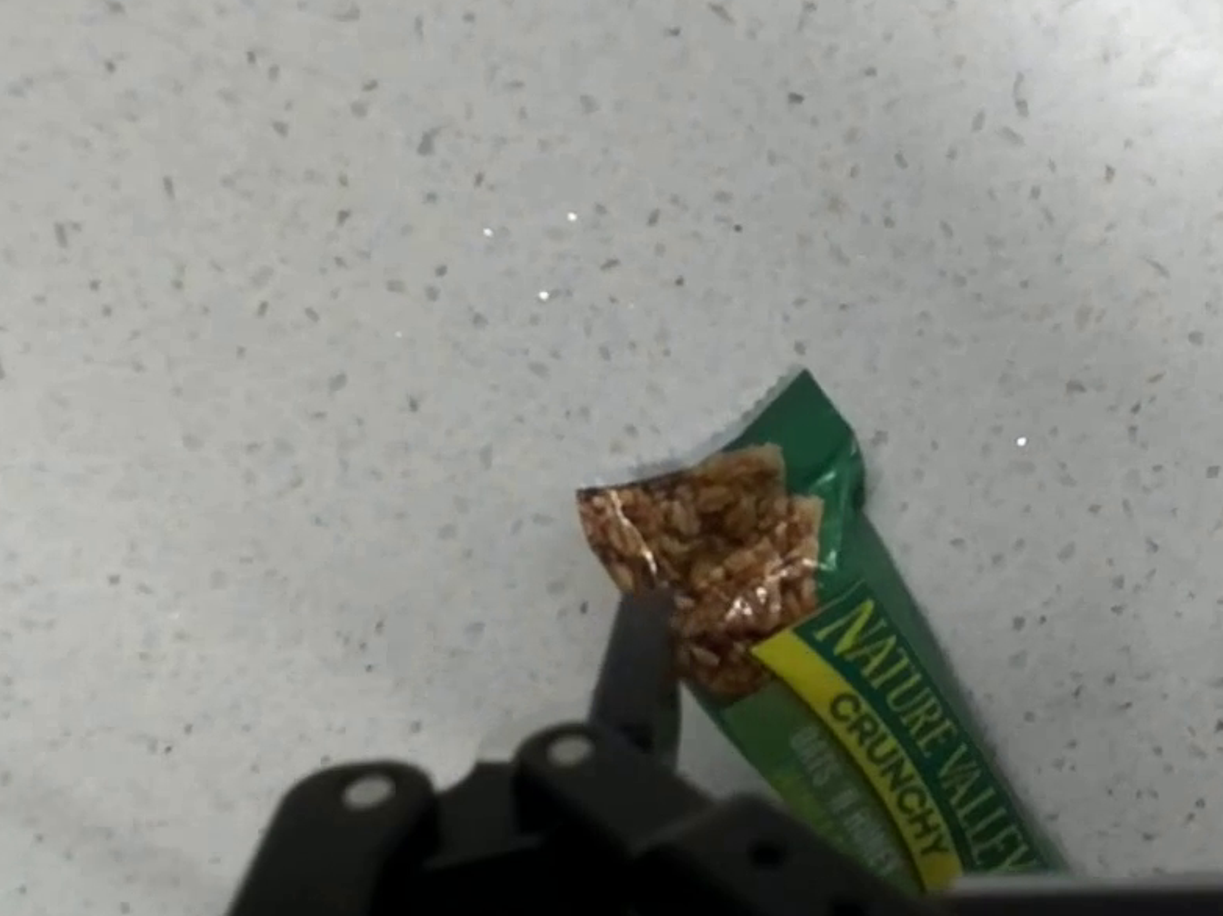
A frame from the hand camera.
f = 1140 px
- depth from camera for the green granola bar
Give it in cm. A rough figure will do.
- 20 cm
